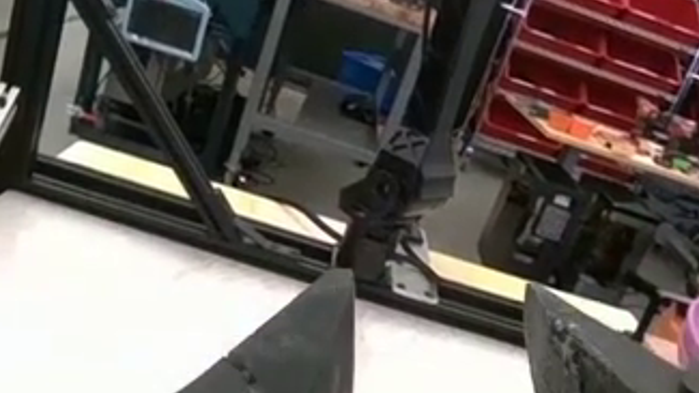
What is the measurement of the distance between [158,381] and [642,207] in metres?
2.921

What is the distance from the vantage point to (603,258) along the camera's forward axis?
3.010m

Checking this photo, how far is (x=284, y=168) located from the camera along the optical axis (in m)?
3.311

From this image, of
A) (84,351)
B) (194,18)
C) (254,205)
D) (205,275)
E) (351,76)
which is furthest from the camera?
(351,76)

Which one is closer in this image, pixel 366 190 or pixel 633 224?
pixel 366 190

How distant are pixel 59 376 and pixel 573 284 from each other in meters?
2.709

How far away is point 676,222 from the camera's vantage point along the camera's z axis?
335.4 centimetres

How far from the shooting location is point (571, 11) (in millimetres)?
3767

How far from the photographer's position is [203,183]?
2.179 ft

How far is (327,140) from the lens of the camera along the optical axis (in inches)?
115.35

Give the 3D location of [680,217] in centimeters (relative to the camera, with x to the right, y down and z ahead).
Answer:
(163.9, 10.5, 338.8)

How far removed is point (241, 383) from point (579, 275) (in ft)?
9.958

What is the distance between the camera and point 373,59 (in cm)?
352.0

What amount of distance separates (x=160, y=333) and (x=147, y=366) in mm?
43

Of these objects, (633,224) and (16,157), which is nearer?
(16,157)

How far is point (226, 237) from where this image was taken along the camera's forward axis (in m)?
0.676

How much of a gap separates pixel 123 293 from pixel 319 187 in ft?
8.778

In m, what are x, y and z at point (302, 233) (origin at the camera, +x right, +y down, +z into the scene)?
(-0.052, 0.039, 0.763)

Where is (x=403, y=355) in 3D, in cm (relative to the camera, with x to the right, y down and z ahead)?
(4.8, 14.1, 62.0)

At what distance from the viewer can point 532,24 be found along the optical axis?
3.868 metres

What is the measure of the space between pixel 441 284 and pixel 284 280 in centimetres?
17.3

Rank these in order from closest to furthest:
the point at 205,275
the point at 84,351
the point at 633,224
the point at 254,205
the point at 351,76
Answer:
1. the point at 84,351
2. the point at 205,275
3. the point at 254,205
4. the point at 633,224
5. the point at 351,76

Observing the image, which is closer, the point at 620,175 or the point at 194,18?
the point at 194,18
